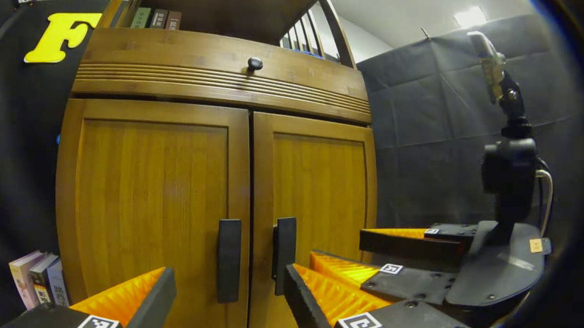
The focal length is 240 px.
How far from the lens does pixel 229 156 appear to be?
0.330m

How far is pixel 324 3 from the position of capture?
1.986ft

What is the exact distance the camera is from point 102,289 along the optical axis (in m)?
0.209

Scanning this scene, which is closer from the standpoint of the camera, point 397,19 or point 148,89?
point 148,89

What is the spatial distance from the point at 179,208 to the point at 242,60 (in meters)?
0.289

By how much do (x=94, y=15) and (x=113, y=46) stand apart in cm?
70.4

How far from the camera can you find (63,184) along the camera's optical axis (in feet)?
0.650

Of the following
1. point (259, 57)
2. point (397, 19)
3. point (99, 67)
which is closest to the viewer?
point (99, 67)

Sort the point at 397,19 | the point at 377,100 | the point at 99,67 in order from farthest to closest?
the point at 397,19 > the point at 377,100 > the point at 99,67

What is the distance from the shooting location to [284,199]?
0.372 m

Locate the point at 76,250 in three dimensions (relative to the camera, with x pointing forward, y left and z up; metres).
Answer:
(0.197, 0.275, -0.141)

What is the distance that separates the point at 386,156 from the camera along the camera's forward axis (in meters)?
1.232

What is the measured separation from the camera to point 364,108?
482 millimetres

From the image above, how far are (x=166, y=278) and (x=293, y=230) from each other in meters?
0.227

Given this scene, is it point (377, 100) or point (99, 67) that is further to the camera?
point (377, 100)

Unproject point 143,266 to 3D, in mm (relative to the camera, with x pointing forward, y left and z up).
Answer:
(251, 194, -168)

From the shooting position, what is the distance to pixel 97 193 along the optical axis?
0.229 meters

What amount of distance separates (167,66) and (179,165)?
7.01 inches

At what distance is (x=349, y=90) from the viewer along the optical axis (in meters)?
0.473

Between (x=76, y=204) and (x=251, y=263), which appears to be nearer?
(x=76, y=204)

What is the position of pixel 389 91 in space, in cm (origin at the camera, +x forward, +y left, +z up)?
(124.5, -59.1, 45.7)

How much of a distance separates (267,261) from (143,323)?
11.53 inches

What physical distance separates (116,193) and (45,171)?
0.518 m
